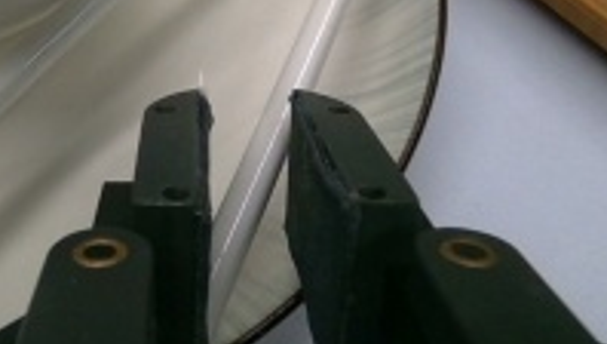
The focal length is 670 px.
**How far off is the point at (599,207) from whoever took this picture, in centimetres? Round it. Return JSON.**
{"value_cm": 15}

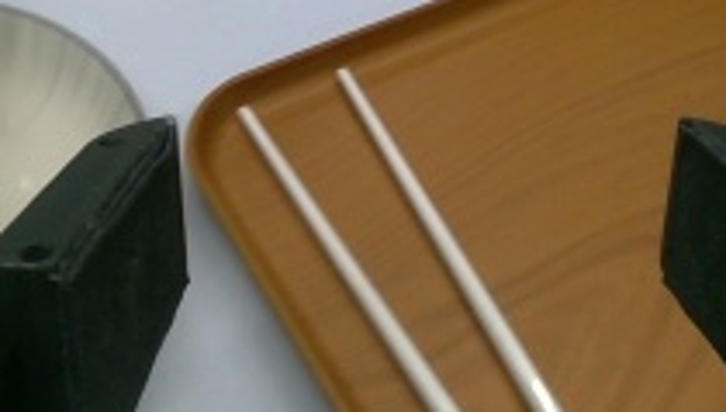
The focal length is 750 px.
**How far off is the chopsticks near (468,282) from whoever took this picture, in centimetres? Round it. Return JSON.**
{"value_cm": 22}

